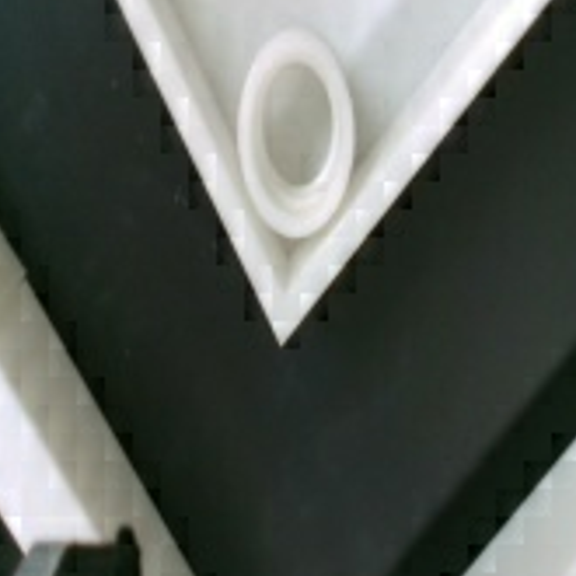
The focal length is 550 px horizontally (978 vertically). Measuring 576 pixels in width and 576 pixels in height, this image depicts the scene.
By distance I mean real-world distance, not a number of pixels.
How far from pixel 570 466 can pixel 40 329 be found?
7.23 inches

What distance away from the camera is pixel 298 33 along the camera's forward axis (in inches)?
5.85

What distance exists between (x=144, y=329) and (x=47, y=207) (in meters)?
0.038

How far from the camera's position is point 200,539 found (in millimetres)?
206

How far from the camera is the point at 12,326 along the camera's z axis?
7.06 inches

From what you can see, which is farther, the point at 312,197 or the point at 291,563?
the point at 291,563

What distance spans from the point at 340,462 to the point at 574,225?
0.309 feet

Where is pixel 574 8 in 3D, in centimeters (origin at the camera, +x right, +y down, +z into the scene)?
(9.2, -5.1, 17.1)

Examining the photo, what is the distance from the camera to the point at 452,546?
0.670 ft

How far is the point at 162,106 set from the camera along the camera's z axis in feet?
0.596

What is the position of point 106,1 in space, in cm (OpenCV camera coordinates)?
(-5.6, -5.0, 17.7)

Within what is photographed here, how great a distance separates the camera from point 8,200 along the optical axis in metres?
0.189

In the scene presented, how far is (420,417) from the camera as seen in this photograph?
0.644 feet

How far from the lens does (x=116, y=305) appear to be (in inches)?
7.61

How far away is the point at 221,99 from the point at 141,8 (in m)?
0.034

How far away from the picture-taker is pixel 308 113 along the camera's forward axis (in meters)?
0.177

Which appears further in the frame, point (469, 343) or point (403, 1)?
point (469, 343)

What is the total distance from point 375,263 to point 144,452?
90mm

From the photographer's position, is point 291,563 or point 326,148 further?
point 291,563

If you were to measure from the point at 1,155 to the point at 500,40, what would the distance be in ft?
0.511

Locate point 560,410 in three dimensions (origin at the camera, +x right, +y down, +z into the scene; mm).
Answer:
(99, 25, 194)
